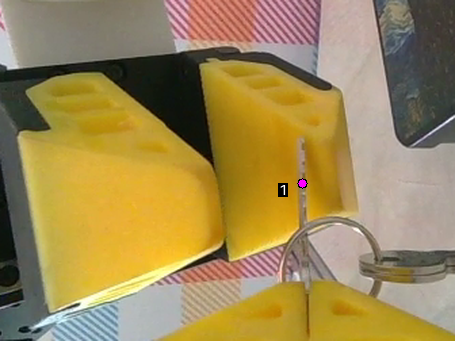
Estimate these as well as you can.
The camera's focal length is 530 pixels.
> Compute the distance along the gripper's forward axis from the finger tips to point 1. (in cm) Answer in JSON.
{"value_cm": 2.1}
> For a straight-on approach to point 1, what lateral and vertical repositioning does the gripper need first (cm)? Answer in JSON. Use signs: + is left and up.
{"left_cm": 0.1, "up_cm": 1.2}
